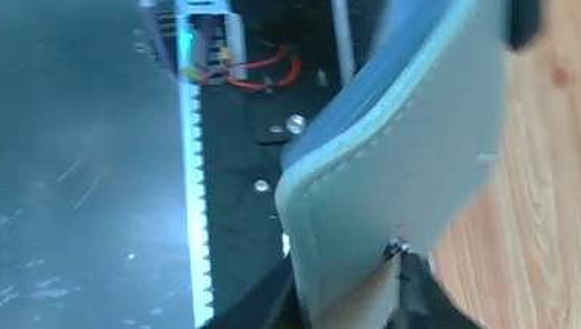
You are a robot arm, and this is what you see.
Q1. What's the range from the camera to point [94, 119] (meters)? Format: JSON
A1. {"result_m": 0.506}

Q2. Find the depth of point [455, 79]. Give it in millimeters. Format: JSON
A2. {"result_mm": 131}

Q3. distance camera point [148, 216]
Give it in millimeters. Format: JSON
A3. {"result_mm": 481}

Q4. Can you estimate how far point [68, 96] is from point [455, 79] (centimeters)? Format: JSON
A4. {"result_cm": 43.0}

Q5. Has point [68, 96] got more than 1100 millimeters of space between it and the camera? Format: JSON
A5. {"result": false}

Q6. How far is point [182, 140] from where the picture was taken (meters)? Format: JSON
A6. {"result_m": 0.493}

